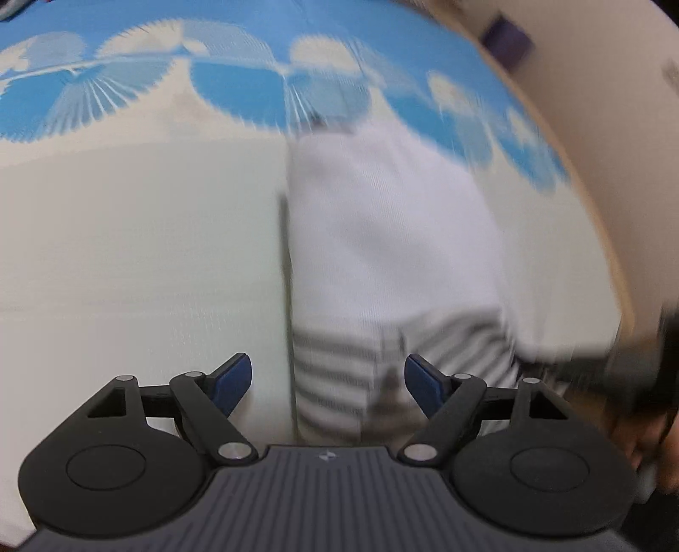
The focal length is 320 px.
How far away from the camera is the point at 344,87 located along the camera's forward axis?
1.343 feet

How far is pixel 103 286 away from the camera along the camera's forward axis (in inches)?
7.68

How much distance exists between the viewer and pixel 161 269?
0.718ft

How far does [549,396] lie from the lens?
0.246ft

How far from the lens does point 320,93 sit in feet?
1.252

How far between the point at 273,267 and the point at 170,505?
0.733 feet

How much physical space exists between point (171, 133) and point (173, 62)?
157 millimetres

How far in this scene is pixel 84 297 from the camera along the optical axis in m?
0.186

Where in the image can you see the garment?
[382, 237]

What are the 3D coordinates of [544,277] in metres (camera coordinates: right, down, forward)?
(0.347, -0.007, 0.428)

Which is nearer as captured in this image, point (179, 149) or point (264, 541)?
point (264, 541)

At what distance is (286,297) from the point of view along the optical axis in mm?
251

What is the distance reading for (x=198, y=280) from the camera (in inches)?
9.00

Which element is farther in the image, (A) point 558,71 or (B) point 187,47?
(A) point 558,71

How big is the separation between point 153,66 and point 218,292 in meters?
0.334

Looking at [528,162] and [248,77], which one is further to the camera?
[528,162]

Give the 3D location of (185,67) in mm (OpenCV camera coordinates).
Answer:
(-192, -284, 313)
